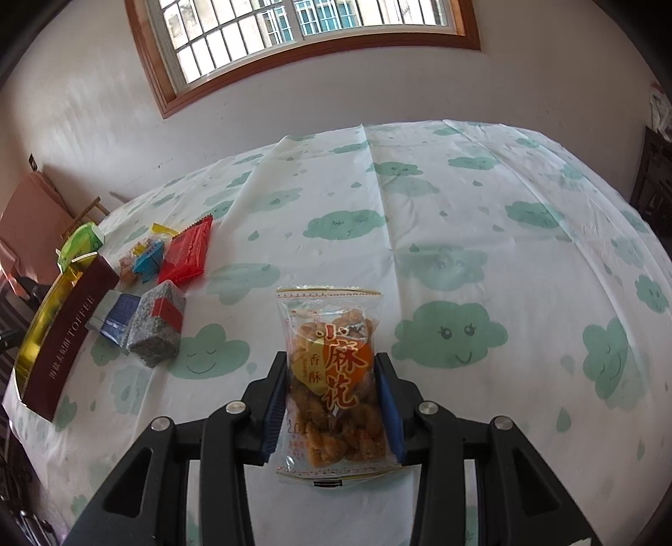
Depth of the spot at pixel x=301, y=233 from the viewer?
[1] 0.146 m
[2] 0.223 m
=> [2] 0.223 m
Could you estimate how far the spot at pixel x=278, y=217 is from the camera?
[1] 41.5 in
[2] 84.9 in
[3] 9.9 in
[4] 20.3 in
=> [3] 9.9 in
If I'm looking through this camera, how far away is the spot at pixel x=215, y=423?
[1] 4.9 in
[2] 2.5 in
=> [2] 2.5 in
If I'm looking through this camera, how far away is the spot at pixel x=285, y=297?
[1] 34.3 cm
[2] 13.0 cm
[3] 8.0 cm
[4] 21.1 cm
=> [2] 13.0 cm
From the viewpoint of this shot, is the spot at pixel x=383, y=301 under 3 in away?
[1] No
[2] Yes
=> [1] No
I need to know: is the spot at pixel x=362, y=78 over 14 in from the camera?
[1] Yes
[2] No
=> [1] Yes
